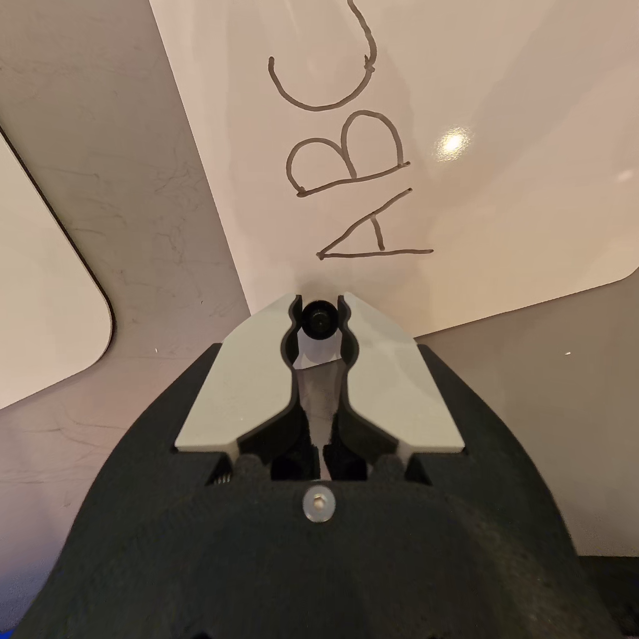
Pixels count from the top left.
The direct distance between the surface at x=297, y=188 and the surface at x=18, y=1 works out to 142 millimeters.
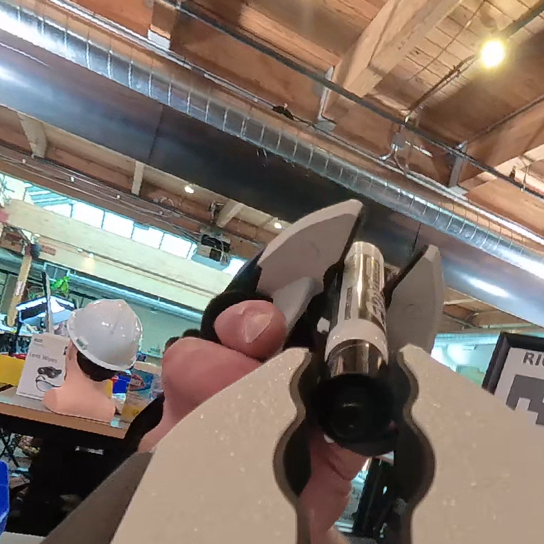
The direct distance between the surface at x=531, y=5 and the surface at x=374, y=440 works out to 3859 millimeters.
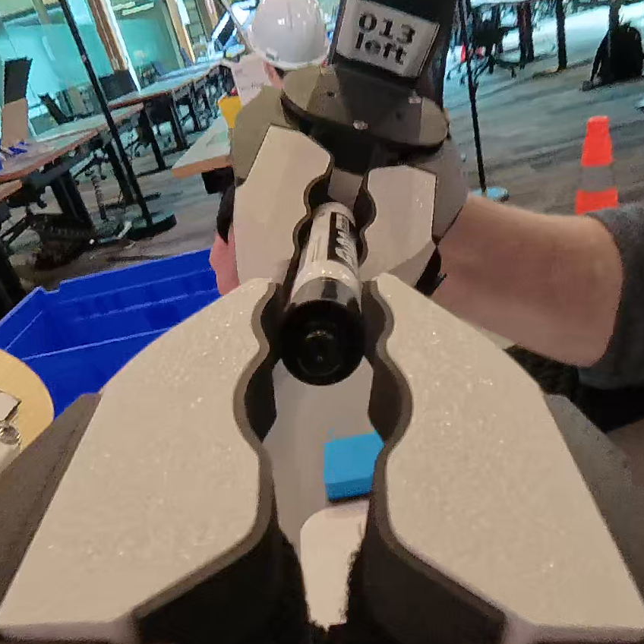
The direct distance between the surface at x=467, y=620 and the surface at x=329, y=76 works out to 248 millimeters.
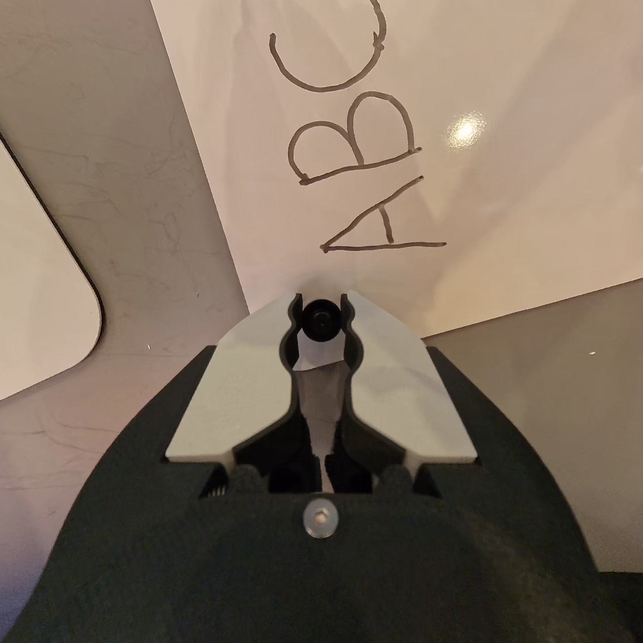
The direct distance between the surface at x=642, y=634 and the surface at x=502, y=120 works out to 312 millimeters.
